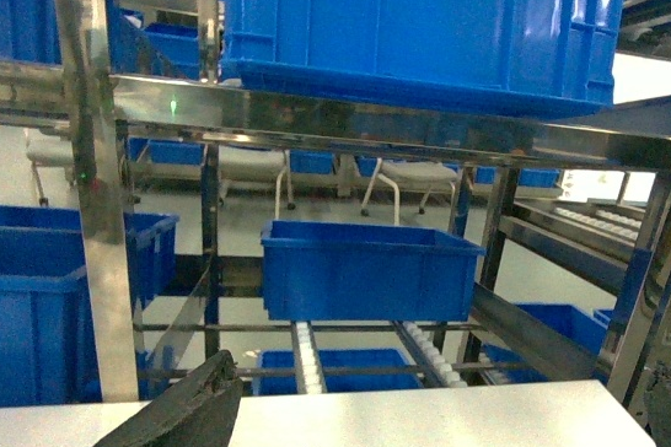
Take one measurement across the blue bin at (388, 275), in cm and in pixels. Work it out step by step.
True size ~ 45.7 cm
Opposite edges: (263, 269), (474, 280)
Size in the image = sqrt((474 - 263)**2 + (280 - 269)**2) = 211 px
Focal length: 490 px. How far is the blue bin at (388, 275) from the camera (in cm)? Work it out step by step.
Distance = focal length * true size / size in the image = 490 * 45.7 / 211 = 106.1 cm
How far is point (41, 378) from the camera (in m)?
0.584
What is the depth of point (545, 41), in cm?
49.4
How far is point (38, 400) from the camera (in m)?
0.589
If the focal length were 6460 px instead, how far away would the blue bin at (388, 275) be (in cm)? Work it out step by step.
Distance = focal length * true size / size in the image = 6460 * 45.7 / 211 = 1399.2 cm
